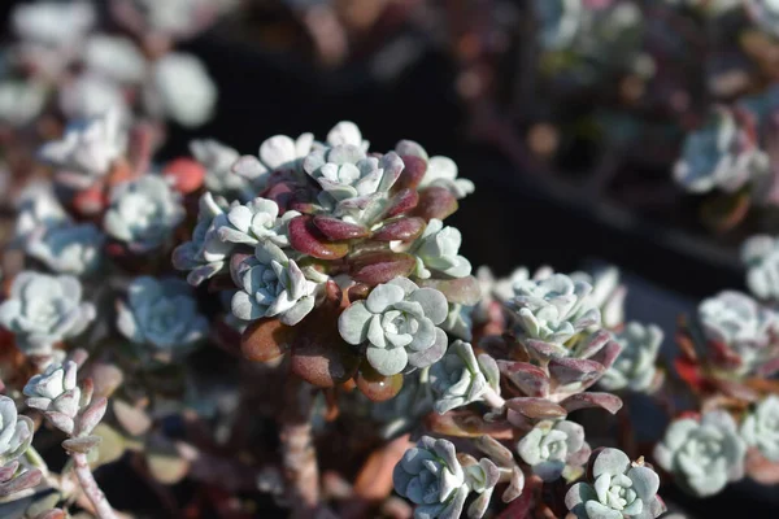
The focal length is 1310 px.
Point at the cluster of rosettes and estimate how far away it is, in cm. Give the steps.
Pixel: (334, 249)
Endpoints: (201, 200), (474, 301)
Span in pixels = sqrt((474 - 201)^2 + (301 - 200)^2) = 291 px
Physical span: about 5.3 cm
Distance = focal length * physical span / span in pixels = 1310 * 5.3 / 291 = 23.9 cm
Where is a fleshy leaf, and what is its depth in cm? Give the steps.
Pixel: (313, 240)
Endpoints: (290, 226), (342, 257)
Span in pixels = sqrt((342 - 290)^2 + (257 - 226)^2) = 61 px
Physical span: about 1.1 cm
Distance = focal length * physical span / span in pixels = 1310 * 1.1 / 61 = 23.6 cm
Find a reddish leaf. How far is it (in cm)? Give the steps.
Pixel: (466, 426)
Endpoints: (425, 419), (513, 431)
Span in pixels = sqrt((513 - 425)^2 + (431 - 419)^2) = 89 px
Physical span: about 1.7 cm
Distance = focal length * physical span / span in pixels = 1310 * 1.7 / 89 = 25.0 cm
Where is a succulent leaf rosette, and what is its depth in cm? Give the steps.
Pixel: (397, 326)
Endpoints: (338, 327), (443, 321)
Span in pixels = sqrt((443 - 338)^2 + (327 - 321)^2) = 105 px
Physical span: about 1.8 cm
Distance = focal length * physical span / span in pixels = 1310 * 1.8 / 105 = 22.5 cm
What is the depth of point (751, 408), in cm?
27.4
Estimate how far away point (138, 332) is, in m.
0.27
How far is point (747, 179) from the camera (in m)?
0.34
